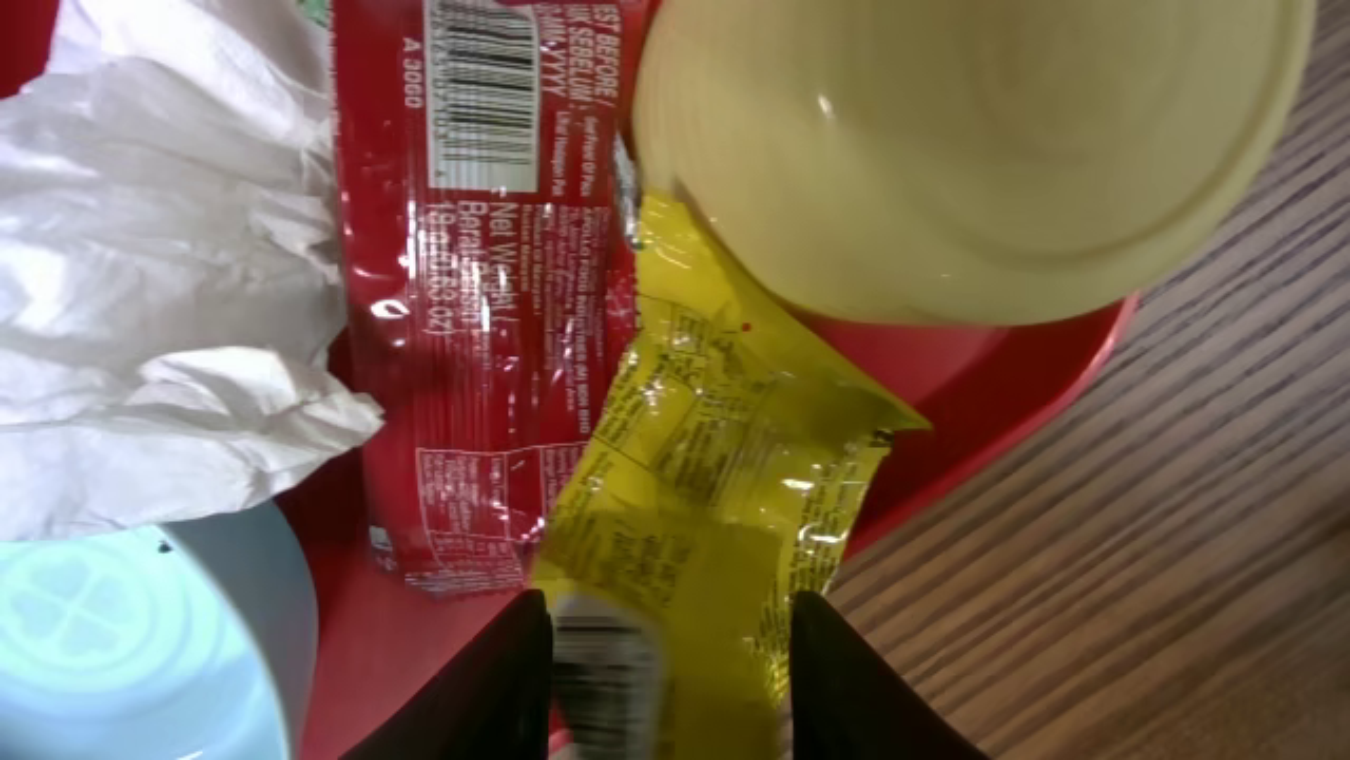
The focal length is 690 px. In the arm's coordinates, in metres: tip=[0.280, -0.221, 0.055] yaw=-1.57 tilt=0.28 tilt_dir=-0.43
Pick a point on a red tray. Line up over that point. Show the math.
Red tray: at (992, 381)
Where the gripper would land: (663, 591)
Gap right in the image ≈ 0.082 m
Gap up in the image ≈ 0.021 m
Image right, in the arm's axes = (cos(yaw), sin(yaw)) = (cos(-1.57), sin(-1.57)) = (0.001, -1.000)
Image up, in the arm's axes = (-sin(yaw), cos(yaw)) = (1.000, 0.001)
Move = gap right * image right + gap up * image up = 0.082 * (0.001, -1.000) + 0.021 * (1.000, 0.001) = (0.021, -0.082) m
Target = tip + move = (0.280, -0.221) + (0.021, -0.082) = (0.301, -0.303) m
Distance to move = sqrt(0.021^2 + (-0.082)^2) = 0.085 m
Already lined up (within 0.02 m)? 0.085 >= 0.02, so no
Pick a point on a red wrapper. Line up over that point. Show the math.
Red wrapper: at (486, 85)
Where the gripper would land: (663, 591)
Gap right in the image ≈ -0.026 m
Gap up in the image ≈ 0.075 m
Image right, in the arm's axes = (cos(yaw), sin(yaw)) = (cos(-1.57), sin(-1.57)) = (0.001, -1.000)
Image up, in the arm's axes = (-sin(yaw), cos(yaw)) = (1.000, 0.001)
Move = gap right * image right + gap up * image up = -0.026 * (0.001, -1.000) + 0.075 * (1.000, 0.001) = (0.075, 0.026) m
Target = tip + move = (0.280, -0.221) + (0.075, 0.026) = (0.355, -0.195) m
Distance to move = sqrt(0.075^2 + 0.026^2) = 0.079 m
Already lined up (within 0.02 m)? 0.079 >= 0.02, so no
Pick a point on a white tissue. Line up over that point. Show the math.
White tissue: at (176, 408)
Where the gripper would land: (663, 591)
Gap right in the image ≈ -0.065 m
Gap up in the image ≈ 0.030 m
Image right, in the arm's axes = (cos(yaw), sin(yaw)) = (cos(-1.57), sin(-1.57)) = (0.001, -1.000)
Image up, in the arm's axes = (-sin(yaw), cos(yaw)) = (1.000, 0.001)
Move = gap right * image right + gap up * image up = -0.065 * (0.001, -1.000) + 0.030 * (1.000, 0.001) = (0.030, 0.065) m
Target = tip + move = (0.280, -0.221) + (0.030, 0.065) = (0.310, -0.156) m
Distance to move = sqrt(0.030^2 + 0.065^2) = 0.072 m
Already lined up (within 0.02 m)? 0.072 >= 0.02, so no
